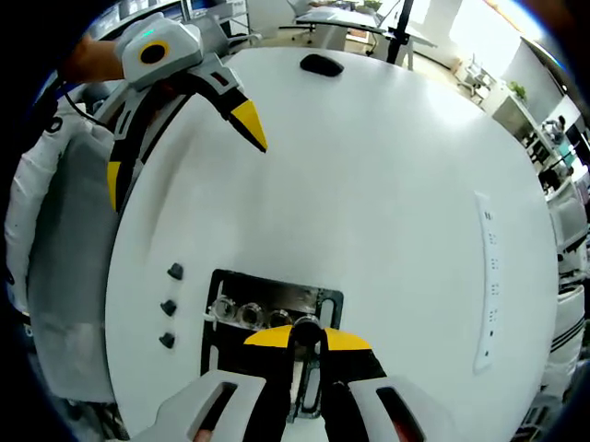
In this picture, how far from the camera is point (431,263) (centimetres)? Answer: 20.5 cm.
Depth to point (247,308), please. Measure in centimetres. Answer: 13.9 cm.
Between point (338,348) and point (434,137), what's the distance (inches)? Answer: 15.0 in.
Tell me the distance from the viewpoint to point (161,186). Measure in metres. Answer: 0.222 m.
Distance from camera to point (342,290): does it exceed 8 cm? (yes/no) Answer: Yes.
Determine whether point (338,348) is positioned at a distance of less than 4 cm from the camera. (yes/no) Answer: No.
